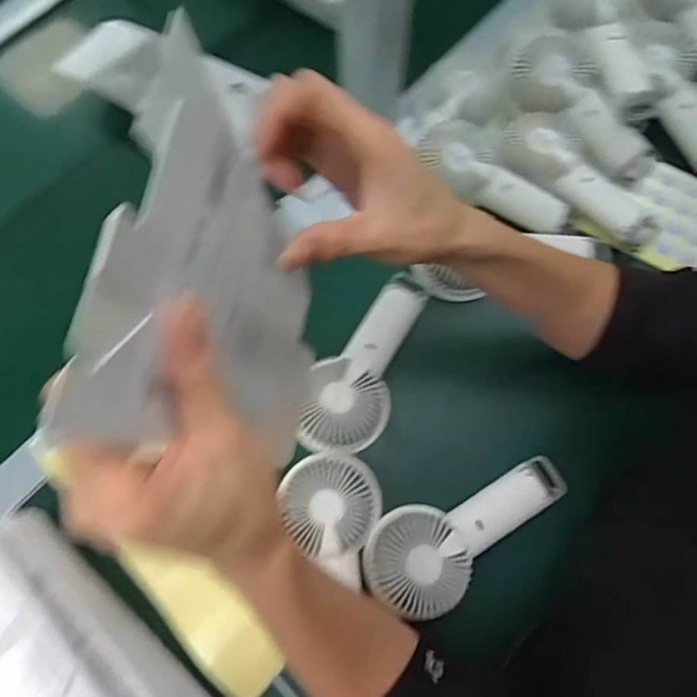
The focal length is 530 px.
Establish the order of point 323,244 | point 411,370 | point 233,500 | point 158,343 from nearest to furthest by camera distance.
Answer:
1. point 158,343
2. point 233,500
3. point 323,244
4. point 411,370

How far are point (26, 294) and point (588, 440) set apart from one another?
62.4cm

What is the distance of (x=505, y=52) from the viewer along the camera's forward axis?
0.543 metres

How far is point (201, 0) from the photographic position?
0.642 meters

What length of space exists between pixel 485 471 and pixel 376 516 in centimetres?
13.0

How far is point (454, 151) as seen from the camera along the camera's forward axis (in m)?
0.500

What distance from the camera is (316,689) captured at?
31.6 centimetres

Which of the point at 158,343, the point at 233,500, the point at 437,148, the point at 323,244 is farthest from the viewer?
the point at 437,148

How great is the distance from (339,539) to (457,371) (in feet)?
0.714

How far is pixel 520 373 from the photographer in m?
0.538

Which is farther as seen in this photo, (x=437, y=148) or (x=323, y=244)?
(x=437, y=148)

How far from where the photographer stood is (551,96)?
0.523m

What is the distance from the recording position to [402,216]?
283mm

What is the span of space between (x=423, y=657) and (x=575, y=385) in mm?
290

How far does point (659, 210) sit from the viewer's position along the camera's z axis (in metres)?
0.531

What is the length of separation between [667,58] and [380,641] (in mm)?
588

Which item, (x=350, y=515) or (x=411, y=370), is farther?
(x=411, y=370)

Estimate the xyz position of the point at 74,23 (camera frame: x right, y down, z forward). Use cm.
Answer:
(-36.0, -42.7, 69.2)

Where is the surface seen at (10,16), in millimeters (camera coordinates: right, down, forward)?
(-429, -421, 668)

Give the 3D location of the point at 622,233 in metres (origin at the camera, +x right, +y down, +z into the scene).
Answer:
(0.267, -0.112, 0.513)

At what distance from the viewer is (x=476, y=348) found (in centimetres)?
54.8

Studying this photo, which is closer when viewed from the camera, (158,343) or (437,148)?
(158,343)

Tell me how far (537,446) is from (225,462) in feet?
1.271
